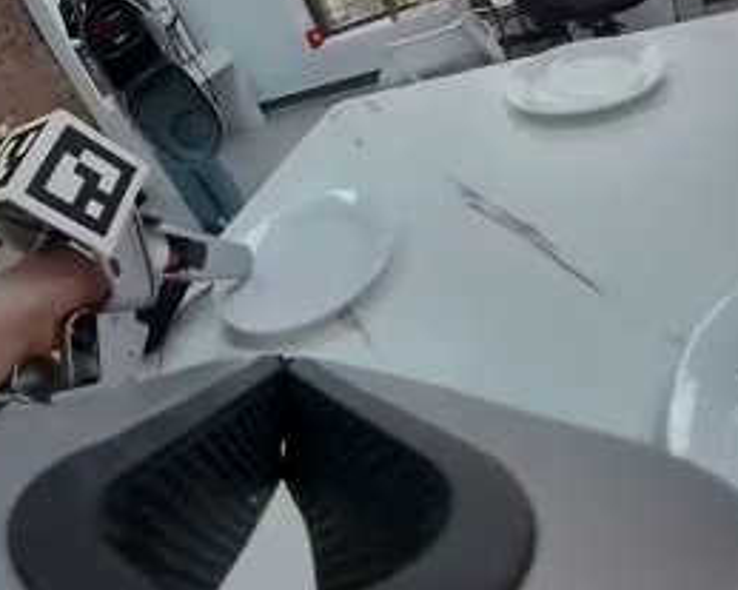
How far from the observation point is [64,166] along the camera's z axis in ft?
0.617

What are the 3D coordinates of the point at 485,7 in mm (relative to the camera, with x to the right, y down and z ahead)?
(630, -1339, 1777)

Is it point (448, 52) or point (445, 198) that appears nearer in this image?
point (445, 198)

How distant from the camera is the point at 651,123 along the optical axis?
0.285 m

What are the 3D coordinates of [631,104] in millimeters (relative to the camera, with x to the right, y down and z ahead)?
(220, -138, 310)

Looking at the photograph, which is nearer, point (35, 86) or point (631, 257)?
point (631, 257)

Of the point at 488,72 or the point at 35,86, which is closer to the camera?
the point at 488,72

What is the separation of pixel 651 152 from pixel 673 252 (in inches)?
3.69

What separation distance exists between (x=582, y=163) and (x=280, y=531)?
28.9cm

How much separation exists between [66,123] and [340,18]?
333.6 centimetres

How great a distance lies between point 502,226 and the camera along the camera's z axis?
28.5 centimetres

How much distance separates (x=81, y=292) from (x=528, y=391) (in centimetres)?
23.7

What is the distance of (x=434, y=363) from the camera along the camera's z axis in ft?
0.777

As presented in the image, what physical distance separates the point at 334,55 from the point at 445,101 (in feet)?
9.325

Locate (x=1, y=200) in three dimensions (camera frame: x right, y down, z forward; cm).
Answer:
(-18.5, -3.5, 16.8)

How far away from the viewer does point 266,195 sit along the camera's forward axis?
17.80 inches

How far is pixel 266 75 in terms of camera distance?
10.240 ft

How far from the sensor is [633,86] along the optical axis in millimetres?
318

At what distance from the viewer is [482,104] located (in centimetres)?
40.9

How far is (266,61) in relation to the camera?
301.8 cm

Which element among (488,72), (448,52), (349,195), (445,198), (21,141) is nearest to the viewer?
(21,141)

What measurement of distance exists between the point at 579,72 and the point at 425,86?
0.634 feet

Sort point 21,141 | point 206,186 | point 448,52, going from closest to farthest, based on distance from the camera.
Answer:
point 21,141 < point 448,52 < point 206,186
